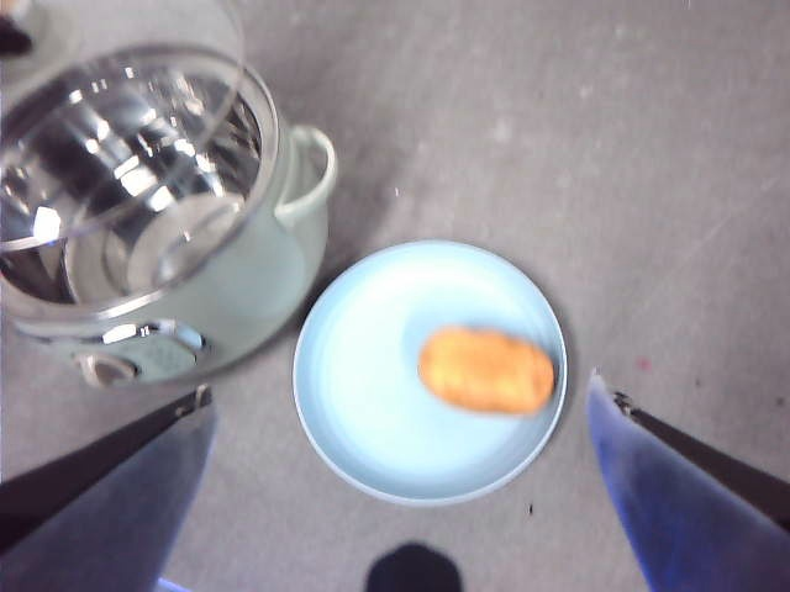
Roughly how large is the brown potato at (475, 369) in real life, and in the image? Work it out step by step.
Physical span ≈ 9.0 cm
Opposite edges: (418, 363), (553, 378)
Apparent span = sqrt((553 - 418)^2 + (378 - 363)^2) = 136 px
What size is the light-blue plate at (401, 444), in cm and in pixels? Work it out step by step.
Physical span ≈ 19.8 cm
Opposite edges: (294, 373), (565, 373)
Apparent span = 565 - 294 = 271 px
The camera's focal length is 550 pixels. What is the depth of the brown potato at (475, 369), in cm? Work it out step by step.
Distance = focal length * physical span / apparent span = 550 * 9.0 / 136 = 36.4 cm
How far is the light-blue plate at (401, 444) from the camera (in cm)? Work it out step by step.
Distance = focal length * physical span / apparent span = 550 * 19.8 / 271 = 40.2 cm
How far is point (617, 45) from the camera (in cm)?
53.3
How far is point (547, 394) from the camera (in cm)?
36.7
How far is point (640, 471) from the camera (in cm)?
10.7
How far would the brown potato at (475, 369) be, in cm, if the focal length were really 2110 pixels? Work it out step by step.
Distance = focal length * physical span / apparent span = 2110 * 9.0 / 136 = 139.6 cm
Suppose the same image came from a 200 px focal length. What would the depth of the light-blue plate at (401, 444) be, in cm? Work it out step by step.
Distance = focal length * physical span / apparent span = 200 * 19.8 / 271 = 14.6 cm
